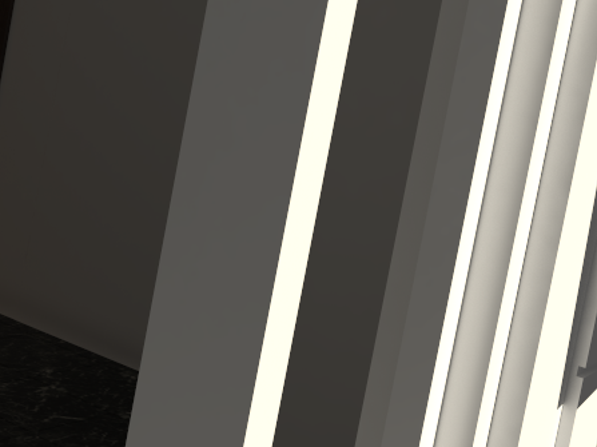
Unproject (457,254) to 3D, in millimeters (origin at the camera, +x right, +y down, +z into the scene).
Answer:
(249, 46, 1890)

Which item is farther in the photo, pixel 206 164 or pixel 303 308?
pixel 303 308

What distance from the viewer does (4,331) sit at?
18.5 ft

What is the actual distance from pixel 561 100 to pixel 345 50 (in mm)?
746

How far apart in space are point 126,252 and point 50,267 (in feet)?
1.59

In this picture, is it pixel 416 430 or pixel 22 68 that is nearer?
pixel 416 430

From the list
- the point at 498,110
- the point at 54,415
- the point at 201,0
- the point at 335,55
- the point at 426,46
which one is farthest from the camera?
the point at 201,0

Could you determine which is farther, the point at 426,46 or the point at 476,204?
the point at 426,46

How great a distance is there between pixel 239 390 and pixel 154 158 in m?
4.18

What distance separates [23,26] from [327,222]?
8.93 feet

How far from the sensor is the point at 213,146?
131cm

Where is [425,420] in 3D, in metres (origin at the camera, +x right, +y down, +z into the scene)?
(0.20, 0.31, 1.94)

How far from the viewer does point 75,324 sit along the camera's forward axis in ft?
18.6

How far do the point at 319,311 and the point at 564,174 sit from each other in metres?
1.91

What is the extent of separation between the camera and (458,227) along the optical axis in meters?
1.89

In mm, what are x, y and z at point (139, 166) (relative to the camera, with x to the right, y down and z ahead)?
(-739, -266, 5452)

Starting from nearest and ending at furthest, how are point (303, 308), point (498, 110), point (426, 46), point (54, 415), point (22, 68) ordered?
point (498, 110) → point (426, 46) → point (303, 308) → point (54, 415) → point (22, 68)

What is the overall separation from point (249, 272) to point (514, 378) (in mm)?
834

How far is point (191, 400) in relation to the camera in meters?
1.33

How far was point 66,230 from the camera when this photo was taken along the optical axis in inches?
224

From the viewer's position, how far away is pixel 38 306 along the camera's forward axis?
228 inches

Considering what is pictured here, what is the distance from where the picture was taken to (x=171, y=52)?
17.5ft

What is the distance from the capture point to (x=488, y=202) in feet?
6.33
